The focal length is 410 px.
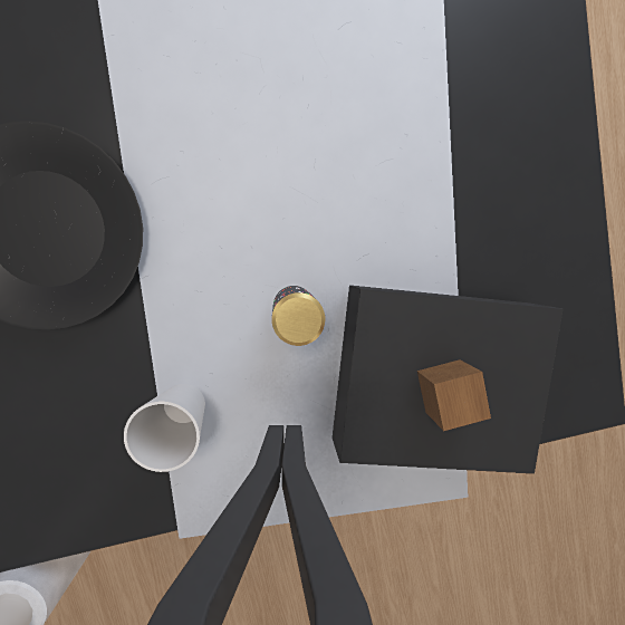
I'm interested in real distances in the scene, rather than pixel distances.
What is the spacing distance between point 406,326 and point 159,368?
0.318 meters

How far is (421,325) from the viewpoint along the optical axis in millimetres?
473

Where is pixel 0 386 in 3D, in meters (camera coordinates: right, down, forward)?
(-0.393, 0.094, 0.512)

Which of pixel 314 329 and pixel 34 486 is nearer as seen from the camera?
pixel 314 329

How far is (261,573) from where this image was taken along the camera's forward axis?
139.3cm

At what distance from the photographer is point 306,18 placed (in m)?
0.488

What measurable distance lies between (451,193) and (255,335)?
1.037ft

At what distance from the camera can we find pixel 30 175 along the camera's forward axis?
0.480 metres

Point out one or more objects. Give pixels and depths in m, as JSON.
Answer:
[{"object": "cup", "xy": [166, 429], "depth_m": 0.508}, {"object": "can", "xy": [297, 316], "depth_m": 0.396}, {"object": "block", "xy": [454, 394], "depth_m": 0.430}, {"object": "box", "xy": [429, 339], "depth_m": 0.476}]

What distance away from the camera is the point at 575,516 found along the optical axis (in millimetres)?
1471

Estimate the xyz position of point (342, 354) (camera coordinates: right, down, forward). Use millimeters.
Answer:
(39, 55, 537)

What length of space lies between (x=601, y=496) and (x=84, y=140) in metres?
1.860

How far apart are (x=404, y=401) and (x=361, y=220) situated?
233 millimetres

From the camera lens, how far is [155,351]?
1.711 ft

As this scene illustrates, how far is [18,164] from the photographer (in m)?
0.474

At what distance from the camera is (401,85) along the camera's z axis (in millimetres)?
507

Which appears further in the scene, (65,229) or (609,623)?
(609,623)
